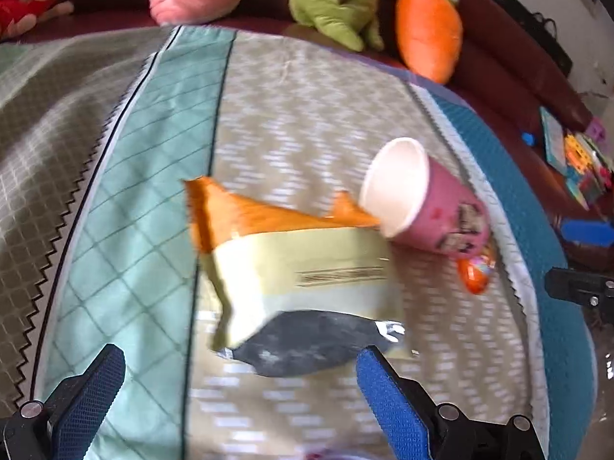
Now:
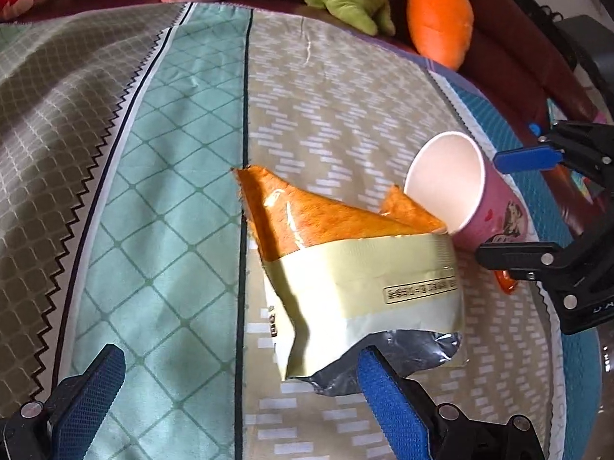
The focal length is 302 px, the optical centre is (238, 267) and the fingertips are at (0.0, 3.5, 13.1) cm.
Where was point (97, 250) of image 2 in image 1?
[79, 249]
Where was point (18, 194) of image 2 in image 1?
[16, 201]
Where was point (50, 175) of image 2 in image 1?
[44, 186]
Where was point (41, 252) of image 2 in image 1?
[33, 250]
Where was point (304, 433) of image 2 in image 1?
[243, 409]
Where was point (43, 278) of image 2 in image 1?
[34, 271]
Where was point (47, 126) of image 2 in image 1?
[43, 144]
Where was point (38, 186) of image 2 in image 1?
[34, 195]
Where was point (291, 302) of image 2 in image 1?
[221, 286]
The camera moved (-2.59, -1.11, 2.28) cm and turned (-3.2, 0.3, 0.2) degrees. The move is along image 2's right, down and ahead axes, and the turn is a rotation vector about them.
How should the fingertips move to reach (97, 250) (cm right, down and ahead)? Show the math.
In image 1: (79, 249)
Lens distortion: too large to triangulate
Depth by eye ≈ 13.9 cm
Right of the camera ≈ -7.1 cm
Down from the camera ≈ -0.8 cm
From the fingertips = (right, down, depth) − fingertips = (-7.1, -0.8, 13.9) − (0.0, 3.5, 13.1) = (-7.1, -4.3, 0.8) cm
Between the fingers? no
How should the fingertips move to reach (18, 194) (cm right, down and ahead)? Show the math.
In image 1: (16, 201)
Lens distortion: too large to triangulate
Depth by eye ≈ 13.1 cm
Right of the camera ≈ -12.3 cm
Down from the camera ≈ -4.1 cm
From the fingertips = (right, down, depth) − fingertips = (-12.3, -4.1, 13.1) − (0.0, 3.5, 13.1) = (-12.3, -7.6, 0.0) cm
Between the fingers? no
